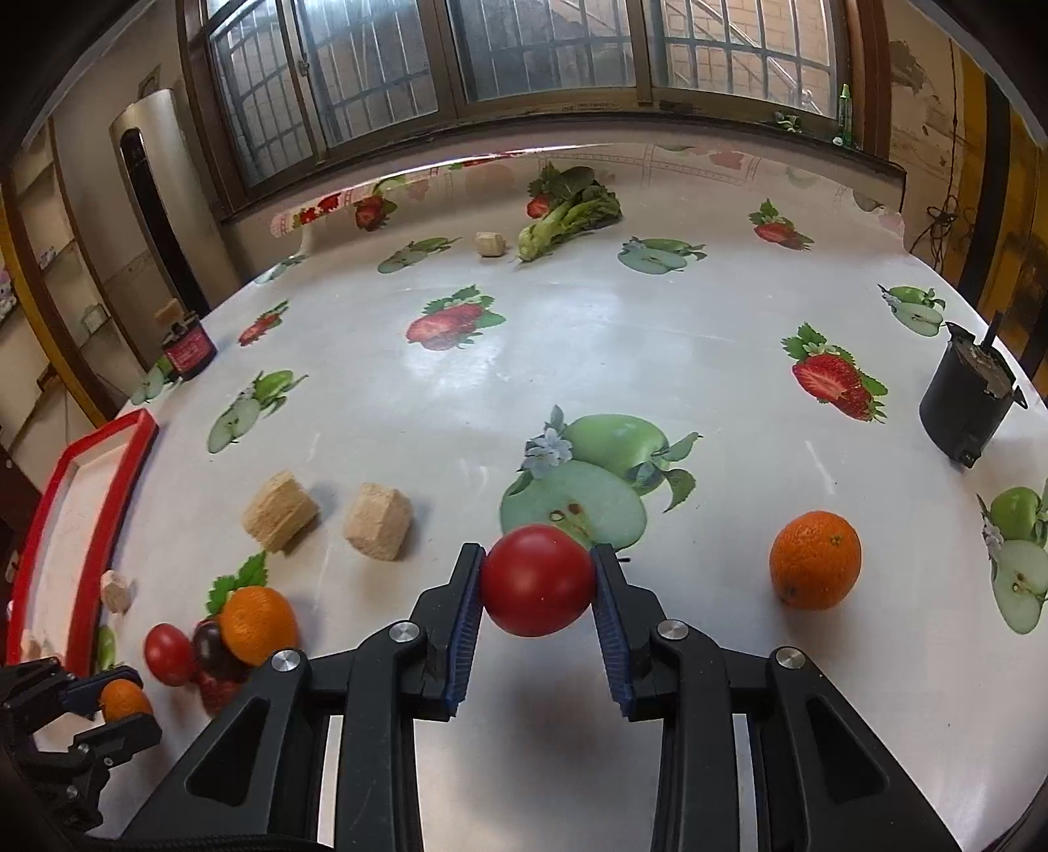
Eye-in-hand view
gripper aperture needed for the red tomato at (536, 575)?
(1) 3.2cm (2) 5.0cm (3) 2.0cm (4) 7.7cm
1
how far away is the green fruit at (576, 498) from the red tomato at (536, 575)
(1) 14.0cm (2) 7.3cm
2
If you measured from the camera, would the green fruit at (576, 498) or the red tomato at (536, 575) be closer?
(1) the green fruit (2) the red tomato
2
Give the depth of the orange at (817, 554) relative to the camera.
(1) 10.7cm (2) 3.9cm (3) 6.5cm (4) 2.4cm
1
